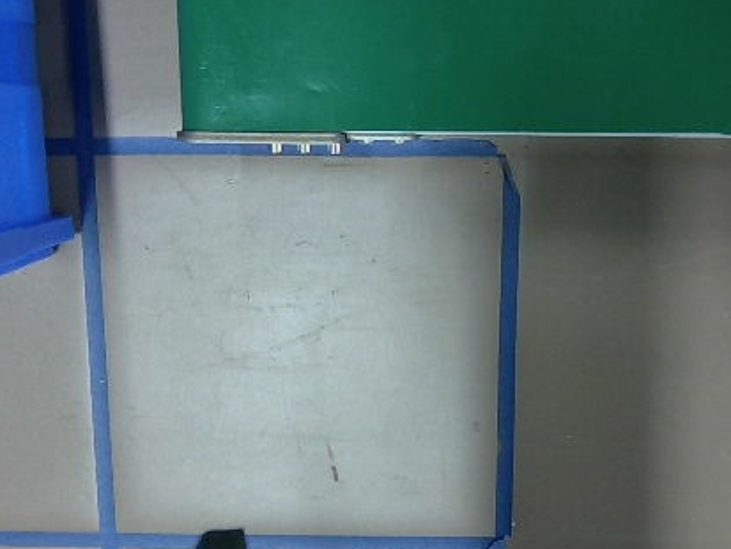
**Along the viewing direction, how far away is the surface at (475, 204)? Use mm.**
459 mm.

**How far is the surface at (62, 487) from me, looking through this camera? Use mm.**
516 mm.

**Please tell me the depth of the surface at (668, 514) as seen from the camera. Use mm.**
483 mm.

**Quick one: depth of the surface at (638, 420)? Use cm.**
47.4 cm.

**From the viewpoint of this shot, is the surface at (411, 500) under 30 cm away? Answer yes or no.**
No.

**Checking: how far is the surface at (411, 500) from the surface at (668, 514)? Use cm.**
15.5 cm.

